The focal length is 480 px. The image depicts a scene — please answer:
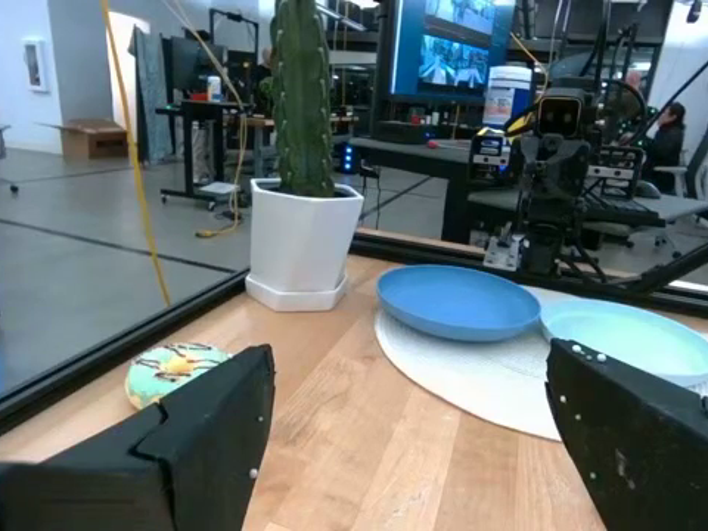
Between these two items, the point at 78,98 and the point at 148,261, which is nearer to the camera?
the point at 148,261

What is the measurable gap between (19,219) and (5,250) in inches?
30.11

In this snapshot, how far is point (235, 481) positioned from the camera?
82 mm

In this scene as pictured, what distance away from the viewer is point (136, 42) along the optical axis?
4.722 metres

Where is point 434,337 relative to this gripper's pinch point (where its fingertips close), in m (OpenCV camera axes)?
(0.077, 0.059, 0.419)

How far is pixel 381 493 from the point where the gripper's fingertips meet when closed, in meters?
0.249

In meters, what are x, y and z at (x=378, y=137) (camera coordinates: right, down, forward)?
(0.067, -0.351, 1.320)

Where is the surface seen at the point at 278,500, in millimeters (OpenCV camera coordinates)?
(-49, 152, 306)

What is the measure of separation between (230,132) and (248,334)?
4478mm

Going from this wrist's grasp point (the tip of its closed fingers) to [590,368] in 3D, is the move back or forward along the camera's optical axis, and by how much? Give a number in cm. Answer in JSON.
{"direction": "back", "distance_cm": 2.2}

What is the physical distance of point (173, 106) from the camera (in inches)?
163.65

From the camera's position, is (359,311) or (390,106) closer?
(359,311)

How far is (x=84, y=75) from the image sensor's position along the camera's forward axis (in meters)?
5.544

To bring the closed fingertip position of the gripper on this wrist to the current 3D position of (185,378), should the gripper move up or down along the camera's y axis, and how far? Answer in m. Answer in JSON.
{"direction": "down", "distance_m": 0.070}

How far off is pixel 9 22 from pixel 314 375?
6.548m

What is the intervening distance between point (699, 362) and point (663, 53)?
5.029 m

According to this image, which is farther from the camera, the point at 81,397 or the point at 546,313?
the point at 546,313

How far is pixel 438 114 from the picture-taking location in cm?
142.3

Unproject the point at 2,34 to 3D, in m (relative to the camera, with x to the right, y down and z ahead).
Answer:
(-3.807, -2.497, 5.204)

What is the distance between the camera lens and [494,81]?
4.022ft

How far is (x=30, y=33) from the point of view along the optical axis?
5194 mm

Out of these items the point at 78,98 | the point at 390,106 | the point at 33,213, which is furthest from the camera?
the point at 78,98

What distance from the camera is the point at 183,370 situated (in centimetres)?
38.8

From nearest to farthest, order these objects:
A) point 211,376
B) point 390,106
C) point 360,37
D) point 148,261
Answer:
point 211,376 → point 390,106 → point 148,261 → point 360,37

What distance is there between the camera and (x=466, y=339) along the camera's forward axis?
50.4 cm

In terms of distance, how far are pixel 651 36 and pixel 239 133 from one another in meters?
3.939

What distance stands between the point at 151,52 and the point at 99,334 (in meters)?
3.733
